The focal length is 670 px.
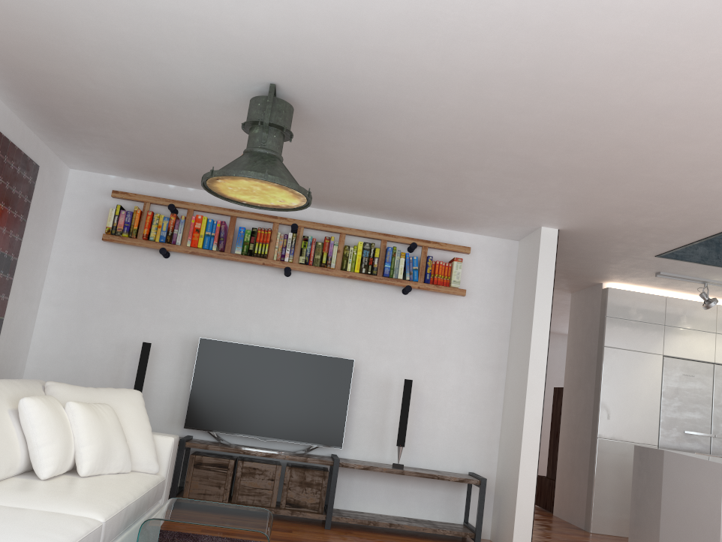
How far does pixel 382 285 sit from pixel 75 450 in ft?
9.58

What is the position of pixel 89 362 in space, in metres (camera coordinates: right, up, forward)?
(-2.15, -0.72, 5.29)

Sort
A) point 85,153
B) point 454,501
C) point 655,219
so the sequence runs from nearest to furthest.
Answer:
point 655,219 < point 85,153 < point 454,501

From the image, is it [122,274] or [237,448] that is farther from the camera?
[122,274]

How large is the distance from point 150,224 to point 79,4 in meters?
2.56

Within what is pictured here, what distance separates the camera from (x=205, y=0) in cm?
278

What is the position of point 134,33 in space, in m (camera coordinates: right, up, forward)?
(-1.06, 1.11, 3.14)

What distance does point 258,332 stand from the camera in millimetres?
5468

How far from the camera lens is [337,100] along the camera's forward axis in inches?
139

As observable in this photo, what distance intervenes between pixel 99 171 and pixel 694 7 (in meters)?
4.58

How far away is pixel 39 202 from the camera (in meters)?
5.03

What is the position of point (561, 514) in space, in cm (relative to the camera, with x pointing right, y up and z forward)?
(216, -263, 715)

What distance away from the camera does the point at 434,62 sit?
9.90 feet

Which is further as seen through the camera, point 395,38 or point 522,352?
point 522,352

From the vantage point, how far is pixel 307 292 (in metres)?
5.57

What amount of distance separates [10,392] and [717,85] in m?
3.55

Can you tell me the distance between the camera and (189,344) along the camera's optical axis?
5.39m

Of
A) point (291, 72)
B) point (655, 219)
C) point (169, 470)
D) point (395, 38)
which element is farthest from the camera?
point (655, 219)

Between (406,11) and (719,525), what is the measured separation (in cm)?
416

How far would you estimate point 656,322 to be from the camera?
22.5 ft

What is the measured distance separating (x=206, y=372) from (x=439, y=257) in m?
2.16

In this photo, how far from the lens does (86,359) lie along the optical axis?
529 centimetres

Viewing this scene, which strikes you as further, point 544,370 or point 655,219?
point 544,370
